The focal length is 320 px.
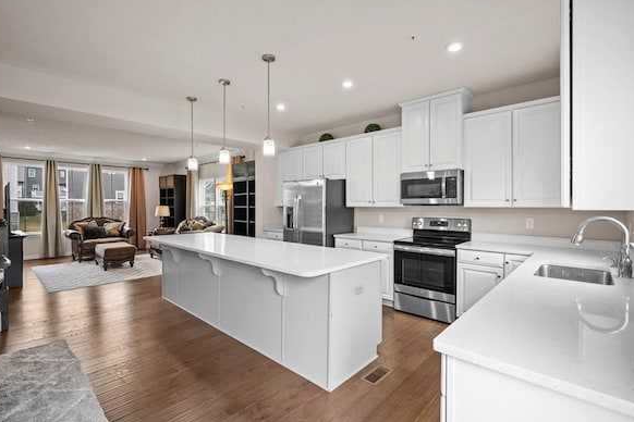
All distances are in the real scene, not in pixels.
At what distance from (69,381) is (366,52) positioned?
136 inches

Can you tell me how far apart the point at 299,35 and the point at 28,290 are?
5550 millimetres

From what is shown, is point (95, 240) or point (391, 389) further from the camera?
point (95, 240)

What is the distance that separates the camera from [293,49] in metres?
2.65

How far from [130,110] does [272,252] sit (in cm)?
253

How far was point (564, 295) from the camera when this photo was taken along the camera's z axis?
5.00 ft

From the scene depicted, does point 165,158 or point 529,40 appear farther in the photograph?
point 165,158

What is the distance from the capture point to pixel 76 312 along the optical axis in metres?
3.86

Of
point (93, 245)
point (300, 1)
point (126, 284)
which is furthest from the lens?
point (93, 245)

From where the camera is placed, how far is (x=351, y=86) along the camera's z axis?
3.47 metres

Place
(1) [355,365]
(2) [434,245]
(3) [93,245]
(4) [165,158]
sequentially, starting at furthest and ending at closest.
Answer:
(4) [165,158] > (3) [93,245] > (2) [434,245] > (1) [355,365]

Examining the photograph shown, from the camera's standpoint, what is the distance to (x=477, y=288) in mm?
3239

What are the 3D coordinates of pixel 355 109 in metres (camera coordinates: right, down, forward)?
(0.52, -1.38, 4.29)

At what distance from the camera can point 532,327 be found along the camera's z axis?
1141mm

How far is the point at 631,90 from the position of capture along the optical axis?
2.82 ft

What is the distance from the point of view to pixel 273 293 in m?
2.61

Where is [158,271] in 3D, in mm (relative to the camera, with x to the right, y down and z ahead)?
(-3095, 1173, 6242)

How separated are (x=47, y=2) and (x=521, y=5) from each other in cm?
309

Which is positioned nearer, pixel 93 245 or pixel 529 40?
pixel 529 40

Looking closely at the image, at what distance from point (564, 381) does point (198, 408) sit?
2.03m

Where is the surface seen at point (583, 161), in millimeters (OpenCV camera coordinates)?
(781, -146, 937)

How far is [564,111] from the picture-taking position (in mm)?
1045

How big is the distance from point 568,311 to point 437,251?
223 centimetres
